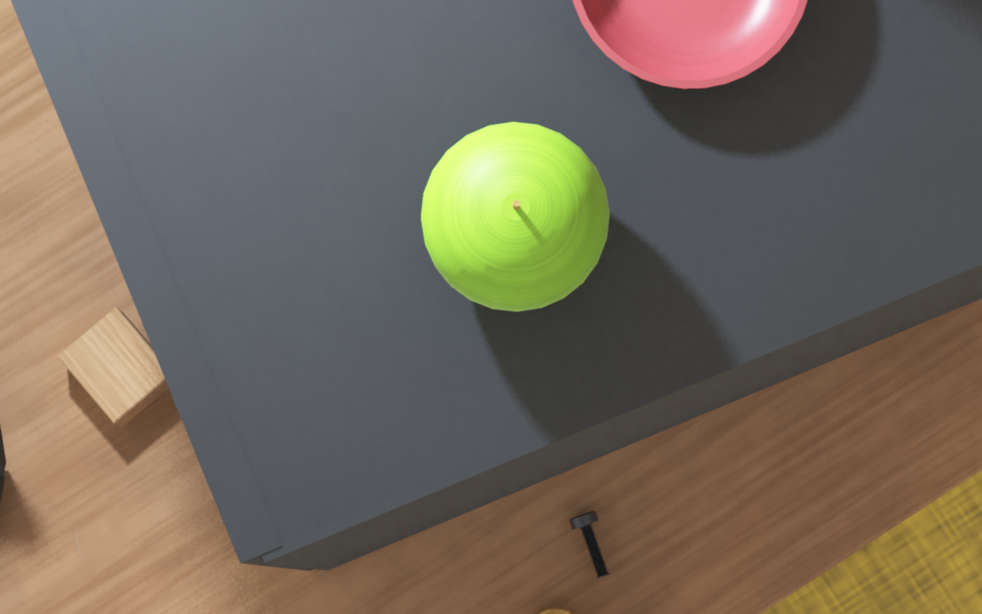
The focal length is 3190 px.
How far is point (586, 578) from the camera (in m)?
1.724
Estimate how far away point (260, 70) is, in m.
1.246
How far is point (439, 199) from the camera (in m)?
1.188
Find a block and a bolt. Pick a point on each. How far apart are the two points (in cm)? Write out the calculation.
Block: at (116, 367), depth ~ 169.4 cm
Bolt: at (591, 539), depth ~ 171.5 cm
Difference in the image plane ~ 26.9 cm
Depth difference = 171.5 - 169.4 = 2.1 cm
Straight-line distance = sqrt(difference in the image plane**2 + depth difference**2) = sqrt(26.9**2 + 2.1**2) = 27.0 cm
